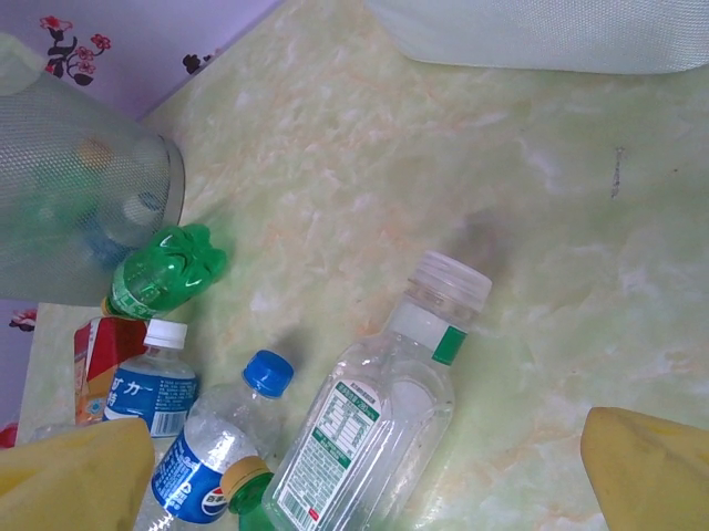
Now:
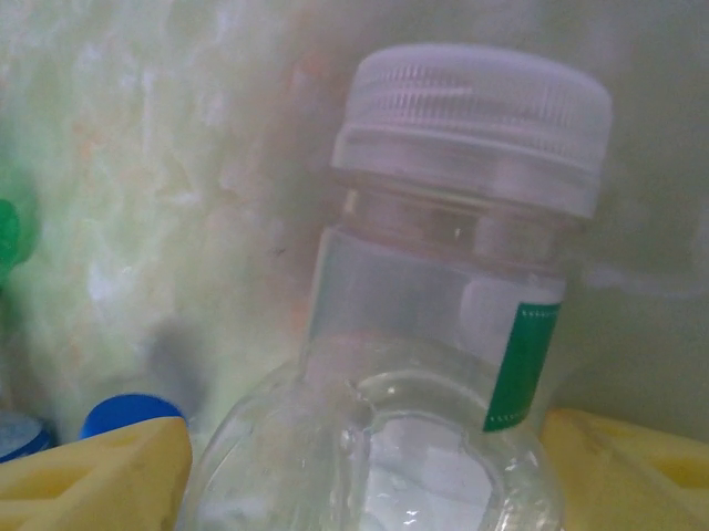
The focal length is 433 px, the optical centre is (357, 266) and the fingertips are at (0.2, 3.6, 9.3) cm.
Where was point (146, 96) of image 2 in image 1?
[313, 222]
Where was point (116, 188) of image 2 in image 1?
[284, 258]
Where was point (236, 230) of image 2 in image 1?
[340, 288]
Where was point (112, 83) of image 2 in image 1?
[297, 212]
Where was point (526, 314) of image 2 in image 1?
[451, 329]
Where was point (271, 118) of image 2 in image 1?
[368, 246]
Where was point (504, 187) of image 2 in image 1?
[454, 295]
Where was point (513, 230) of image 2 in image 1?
[455, 308]
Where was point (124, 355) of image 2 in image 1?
[261, 340]
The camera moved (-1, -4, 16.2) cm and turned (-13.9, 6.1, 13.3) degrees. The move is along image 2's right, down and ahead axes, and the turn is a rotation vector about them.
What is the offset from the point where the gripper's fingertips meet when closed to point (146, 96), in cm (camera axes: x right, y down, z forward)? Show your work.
Match in image 1: (313, 222)
Lens distortion: small
Corrected for the turn = (313, 222) rotated by (13.9, -6.1, -13.3) degrees = (240, 128)
Parallax in x = 240 - 146 = 94 px
Pixels from centre = 240 - 357 = -117 px
Depth = (focal length × move right - pixels from centre × move ahead) / parallax = (433 × (-1) - (-117) × 16.2) / 94 = (-433 - (-1895.4)) / 94 = 1462.4 / 94 = 15.6 cm
Right of the camera = (x - centre x) × depth / focal length = (146 - 357) × 15.6 / 433 = -7.6 cm
Down from the camera = (y - centre y) × depth / focal length = (96 - 266) × 15.6 / 433 = -6.1 cm
From the fingertips = (right, down, depth) - fingertips = (-7.6, -6.1, 15.6) - (0.2, 3.6, 9.3) = (-7.8, -9.7, 6.3) cm
Would the fingertips close on that exact spot? no
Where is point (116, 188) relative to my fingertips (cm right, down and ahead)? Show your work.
Match in image 1: (284, 258)
Lens distortion: small
Corrected for the turn = (284, 258) rotated by (13.9, -6.1, -13.3) degrees = (220, 174)
Parallax in x = 220 - 116 = 104 px
Pixels from centre = 220 - 357 = -137 px
Depth = (focal length × move right - pixels from centre × move ahead) / parallax = (433 × (-1) - (-137) × 16.2) / 104 = (-433 - (-2219.4)) / 104 = 1786.4 / 104 = 17.2 cm
Right of the camera = (x - centre x) × depth / focal length = (116 - 357) × 17.2 / 433 = -9.6 cm
Down from the camera = (y - centre y) × depth / focal length = (188 - 266) × 17.2 / 433 = -3.1 cm
From the fingertips = (right, down, depth) - fingertips = (-9.6, -3.1, 17.2) - (0.2, 3.6, 9.3) = (-9.8, -6.7, 7.9) cm
Would the fingertips close on that exact spot? no
